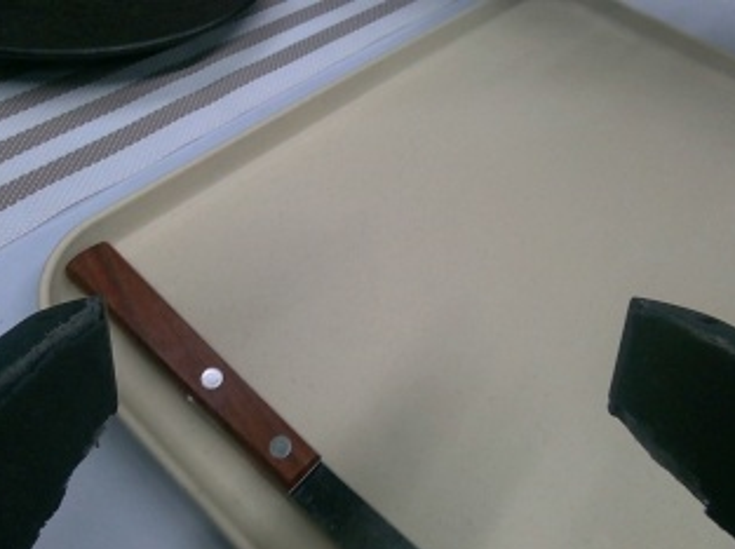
Question: Tell me the width of the handle @ (99, 270) in the real world. Give it in metres. Just the number.
Answer: 0.012

Question: How far away does the tray @ (553, 167) sit from the point where this was shot? Give it in metres. Just the number.
Answer: 0.238

